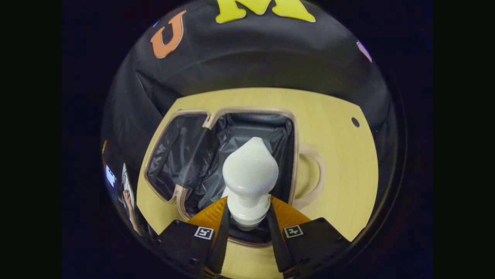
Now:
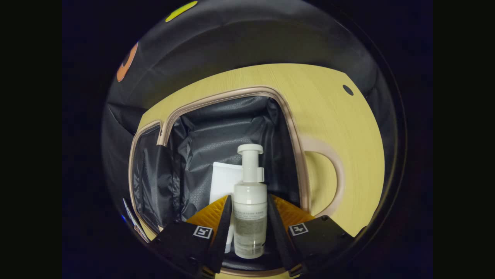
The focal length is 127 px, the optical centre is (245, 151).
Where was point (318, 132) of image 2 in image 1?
[316, 150]
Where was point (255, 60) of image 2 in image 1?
[287, 83]
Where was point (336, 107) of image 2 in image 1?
[338, 134]
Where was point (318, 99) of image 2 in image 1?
[326, 125]
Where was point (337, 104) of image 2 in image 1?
[340, 132]
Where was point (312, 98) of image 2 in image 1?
[321, 124]
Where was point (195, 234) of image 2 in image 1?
on the gripper
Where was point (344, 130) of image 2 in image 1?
[339, 152]
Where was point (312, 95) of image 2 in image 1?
[322, 122]
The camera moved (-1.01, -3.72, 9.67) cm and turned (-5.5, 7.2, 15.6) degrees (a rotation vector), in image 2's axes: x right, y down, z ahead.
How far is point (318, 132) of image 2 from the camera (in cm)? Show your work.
Match in image 1: (316, 150)
Lens distortion: too large to triangulate
Depth ≈ 23.9 cm
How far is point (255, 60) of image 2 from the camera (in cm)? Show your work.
Match in image 1: (287, 83)
Lens distortion: too large to triangulate
Depth ≈ 37.0 cm
